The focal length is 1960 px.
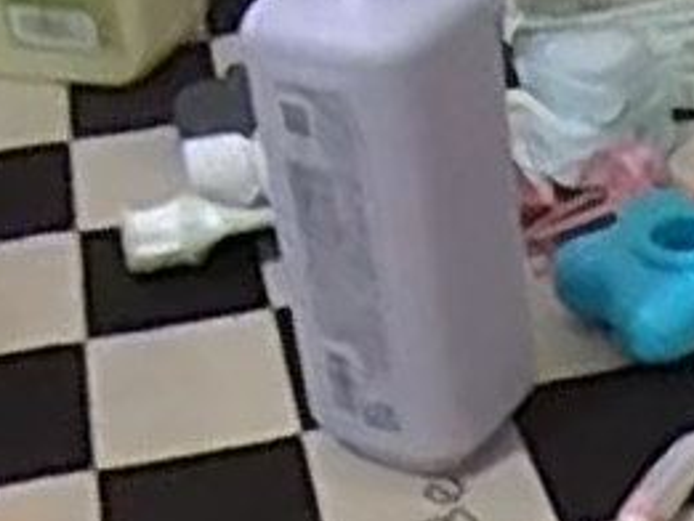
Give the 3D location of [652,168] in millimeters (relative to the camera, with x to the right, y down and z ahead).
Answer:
(132, -40, 841)

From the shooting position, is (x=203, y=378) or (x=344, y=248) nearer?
(x=344, y=248)

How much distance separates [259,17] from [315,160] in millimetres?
52

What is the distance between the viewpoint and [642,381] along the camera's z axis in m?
0.75

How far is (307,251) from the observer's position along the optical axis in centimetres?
68.5

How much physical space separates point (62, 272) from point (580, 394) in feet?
0.85

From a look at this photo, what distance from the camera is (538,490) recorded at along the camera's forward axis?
697mm

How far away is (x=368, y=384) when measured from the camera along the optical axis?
70.1 cm

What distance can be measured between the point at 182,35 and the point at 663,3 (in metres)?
0.26

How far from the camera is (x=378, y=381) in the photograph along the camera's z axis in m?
0.70

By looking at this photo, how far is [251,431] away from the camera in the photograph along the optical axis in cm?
75.6

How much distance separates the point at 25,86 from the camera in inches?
40.41

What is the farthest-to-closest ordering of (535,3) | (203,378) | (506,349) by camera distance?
(535,3) > (203,378) > (506,349)

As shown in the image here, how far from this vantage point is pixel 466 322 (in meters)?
0.70

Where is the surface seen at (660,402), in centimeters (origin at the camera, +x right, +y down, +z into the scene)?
(11.9, 5.4, 73.5)

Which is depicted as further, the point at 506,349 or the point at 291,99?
the point at 506,349

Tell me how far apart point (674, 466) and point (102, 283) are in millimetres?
296

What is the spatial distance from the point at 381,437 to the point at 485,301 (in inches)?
2.49

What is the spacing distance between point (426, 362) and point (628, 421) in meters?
0.08

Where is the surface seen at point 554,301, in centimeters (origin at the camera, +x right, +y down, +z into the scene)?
(8.7, 1.7, 81.7)

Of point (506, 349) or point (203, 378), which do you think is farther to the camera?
point (203, 378)

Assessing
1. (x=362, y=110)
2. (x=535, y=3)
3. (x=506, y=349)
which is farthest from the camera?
(x=535, y=3)

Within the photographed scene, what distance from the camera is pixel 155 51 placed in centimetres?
102.6
